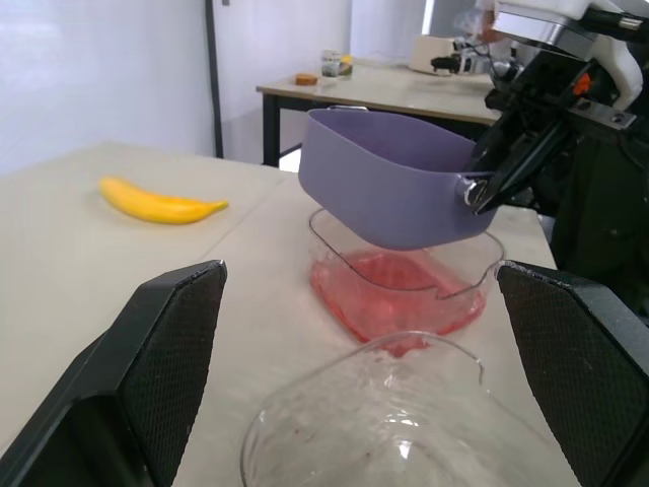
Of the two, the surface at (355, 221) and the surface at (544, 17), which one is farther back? surface at (355, 221)
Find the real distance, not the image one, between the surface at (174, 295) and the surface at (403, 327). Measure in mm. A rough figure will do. 287
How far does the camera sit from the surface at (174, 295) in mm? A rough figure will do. 71
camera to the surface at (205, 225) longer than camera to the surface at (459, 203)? yes
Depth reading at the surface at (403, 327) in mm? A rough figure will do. 336
